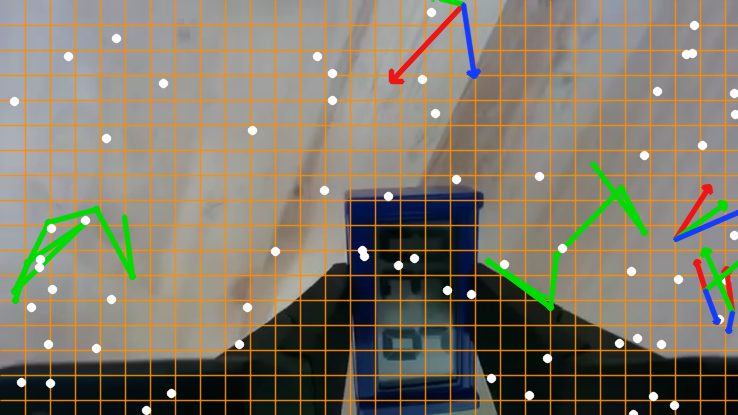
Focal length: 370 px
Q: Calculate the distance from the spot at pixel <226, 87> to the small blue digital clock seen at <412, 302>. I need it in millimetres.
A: 117 mm
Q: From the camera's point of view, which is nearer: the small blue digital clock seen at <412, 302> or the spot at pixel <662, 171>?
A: the small blue digital clock seen at <412, 302>
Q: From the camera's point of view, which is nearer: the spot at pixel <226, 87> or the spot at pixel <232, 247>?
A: the spot at pixel <226, 87>
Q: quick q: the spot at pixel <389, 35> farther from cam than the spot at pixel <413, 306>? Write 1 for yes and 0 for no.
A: 1
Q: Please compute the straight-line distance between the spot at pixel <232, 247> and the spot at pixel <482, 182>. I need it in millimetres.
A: 119 mm
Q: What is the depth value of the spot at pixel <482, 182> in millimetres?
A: 148 mm
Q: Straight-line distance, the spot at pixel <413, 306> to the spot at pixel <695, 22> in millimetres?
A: 128 mm
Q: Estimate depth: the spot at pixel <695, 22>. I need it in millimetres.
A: 119 mm
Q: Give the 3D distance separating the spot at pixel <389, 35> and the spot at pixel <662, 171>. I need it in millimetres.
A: 111 mm
